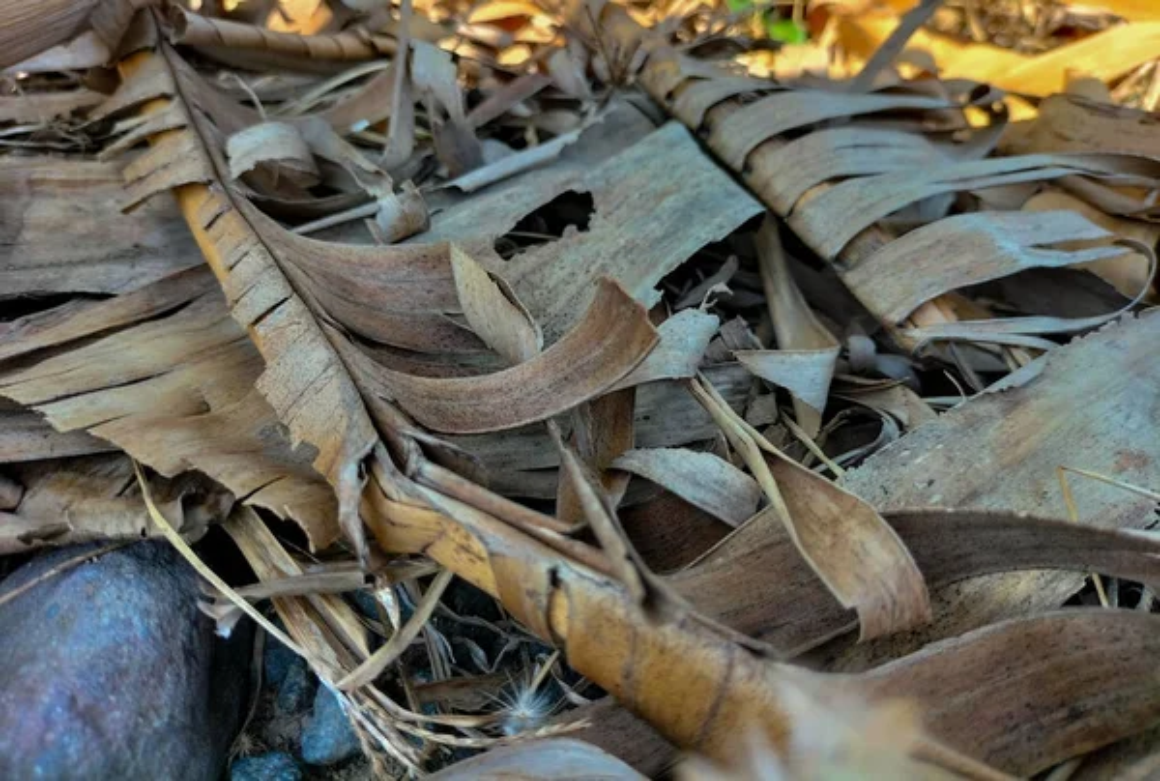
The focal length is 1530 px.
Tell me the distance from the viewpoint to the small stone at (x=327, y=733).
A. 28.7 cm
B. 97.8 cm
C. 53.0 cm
C
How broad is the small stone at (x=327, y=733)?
1.8 cm
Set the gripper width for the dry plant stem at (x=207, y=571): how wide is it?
0.4 cm
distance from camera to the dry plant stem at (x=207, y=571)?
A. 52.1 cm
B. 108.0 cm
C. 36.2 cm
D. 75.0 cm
A
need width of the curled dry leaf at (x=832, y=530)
2.4 cm
